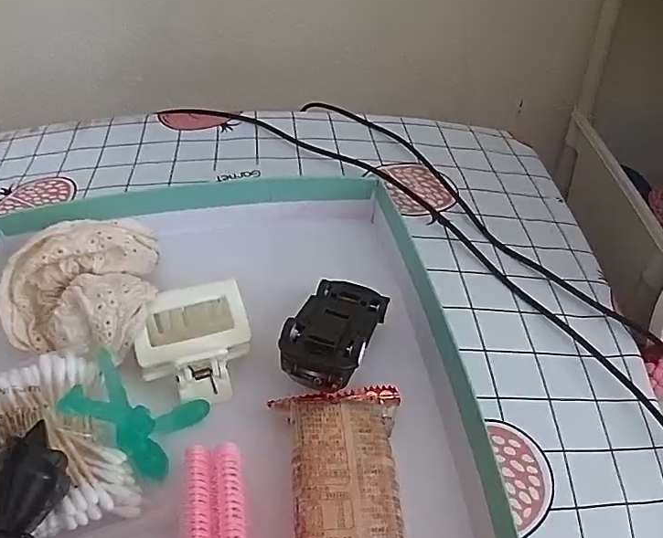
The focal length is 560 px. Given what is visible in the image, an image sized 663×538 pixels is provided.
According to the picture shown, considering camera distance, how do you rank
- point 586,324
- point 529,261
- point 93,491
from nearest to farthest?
point 93,491 → point 586,324 → point 529,261

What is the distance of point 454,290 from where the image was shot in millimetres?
312

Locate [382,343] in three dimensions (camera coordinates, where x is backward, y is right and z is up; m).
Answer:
(-0.274, 0.025, -0.036)

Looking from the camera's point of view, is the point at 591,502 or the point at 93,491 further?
the point at 591,502

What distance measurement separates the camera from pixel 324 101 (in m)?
0.53

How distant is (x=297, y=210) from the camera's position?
1.095 feet

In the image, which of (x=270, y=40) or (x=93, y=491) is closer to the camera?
(x=93, y=491)

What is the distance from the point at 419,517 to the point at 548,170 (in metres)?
0.46

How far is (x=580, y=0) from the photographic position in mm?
451

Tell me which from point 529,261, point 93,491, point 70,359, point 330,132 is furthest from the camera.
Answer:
point 330,132

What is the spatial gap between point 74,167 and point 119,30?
0.17 meters

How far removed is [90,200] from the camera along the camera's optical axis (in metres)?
0.30

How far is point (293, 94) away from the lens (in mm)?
520

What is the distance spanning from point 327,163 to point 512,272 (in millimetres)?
148

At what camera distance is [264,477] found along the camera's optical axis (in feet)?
0.70

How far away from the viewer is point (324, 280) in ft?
0.91

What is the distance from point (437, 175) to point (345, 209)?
0.278 ft

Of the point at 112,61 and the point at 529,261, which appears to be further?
the point at 112,61

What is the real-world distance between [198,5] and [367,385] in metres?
0.39

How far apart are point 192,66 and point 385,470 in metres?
0.42

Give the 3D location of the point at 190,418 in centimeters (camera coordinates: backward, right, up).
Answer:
(-22.5, -5.9, -6.2)

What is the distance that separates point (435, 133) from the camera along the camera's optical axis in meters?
0.45

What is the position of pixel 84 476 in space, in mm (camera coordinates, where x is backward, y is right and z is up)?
(-185, -92, -76)
